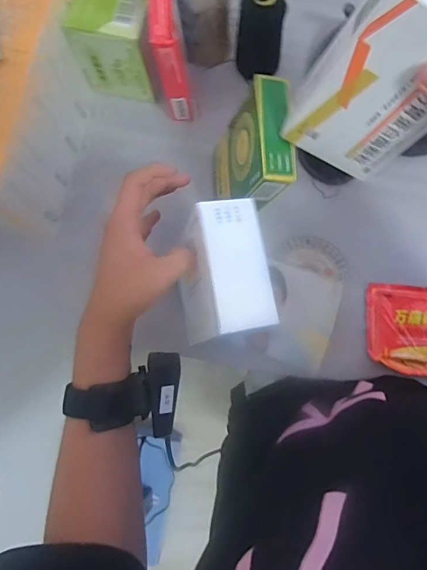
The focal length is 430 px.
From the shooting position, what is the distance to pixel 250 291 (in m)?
0.336

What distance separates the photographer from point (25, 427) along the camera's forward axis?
0.722m

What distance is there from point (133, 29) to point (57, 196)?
7.60 inches

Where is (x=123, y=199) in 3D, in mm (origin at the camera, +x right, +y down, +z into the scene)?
(-76, -73, 366)

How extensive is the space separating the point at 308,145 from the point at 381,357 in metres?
0.244

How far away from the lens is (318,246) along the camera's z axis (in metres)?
0.487

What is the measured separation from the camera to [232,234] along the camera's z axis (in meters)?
0.341

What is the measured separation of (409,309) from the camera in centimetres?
47.2

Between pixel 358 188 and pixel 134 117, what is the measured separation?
0.283 metres

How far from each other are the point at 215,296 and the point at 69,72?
311 millimetres

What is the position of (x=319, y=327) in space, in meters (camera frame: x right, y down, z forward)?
(0.112, 0.044, 0.451)

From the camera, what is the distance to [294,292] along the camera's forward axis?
1.522 ft

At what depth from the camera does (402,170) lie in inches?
19.01

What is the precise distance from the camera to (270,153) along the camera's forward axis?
35.7 centimetres

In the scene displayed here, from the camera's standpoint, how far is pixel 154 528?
1167 millimetres

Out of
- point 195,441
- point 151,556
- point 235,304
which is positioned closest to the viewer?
point 235,304

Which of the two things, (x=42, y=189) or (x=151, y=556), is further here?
(x=151, y=556)

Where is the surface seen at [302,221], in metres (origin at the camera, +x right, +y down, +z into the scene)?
(0.104, -0.074, 0.495)

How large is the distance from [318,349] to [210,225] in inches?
7.62

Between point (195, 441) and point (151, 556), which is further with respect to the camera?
point (195, 441)

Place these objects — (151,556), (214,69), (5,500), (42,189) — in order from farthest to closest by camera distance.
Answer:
(151,556) > (5,500) > (214,69) > (42,189)

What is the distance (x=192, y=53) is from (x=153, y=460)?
1052mm

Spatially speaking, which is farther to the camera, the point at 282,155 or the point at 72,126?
the point at 72,126
